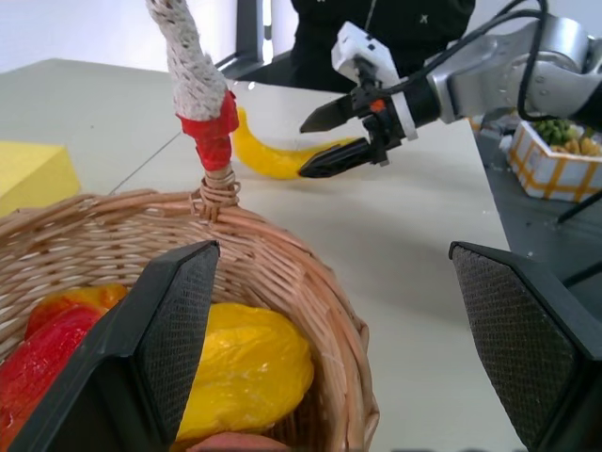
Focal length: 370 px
Which sits further from the lens, pixel column 561, row 378 or pixel column 1, row 171?
Options: pixel column 1, row 171 | pixel column 561, row 378
pixel column 1, row 171
What's the depth to pixel column 231, row 378?
Options: 0.110 m | 0.168 m
0.168 m
Of pixel column 564, row 85 and pixel column 264, row 280, is the latter farther from the camera?
Options: Yes | No
No
